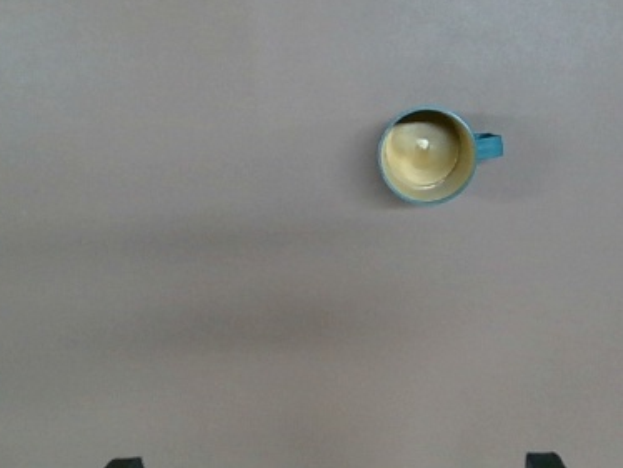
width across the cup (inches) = 3.7
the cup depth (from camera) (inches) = 24.5
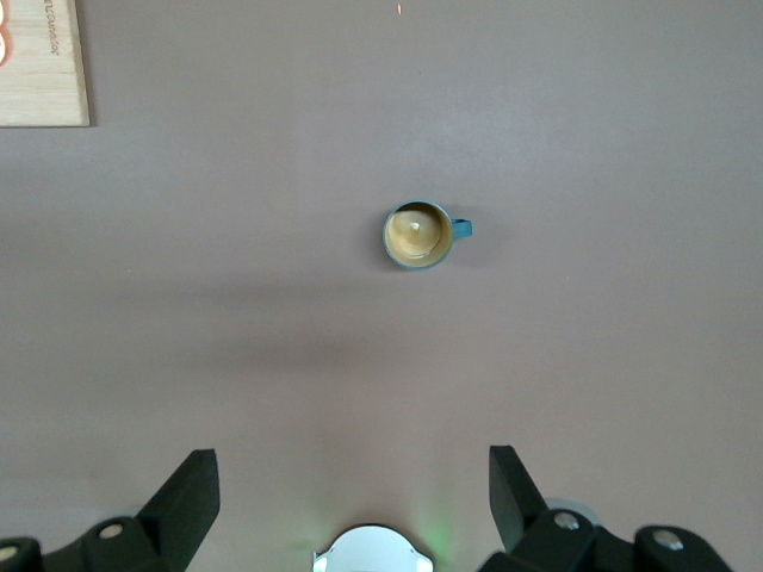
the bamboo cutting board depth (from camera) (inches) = 23.4
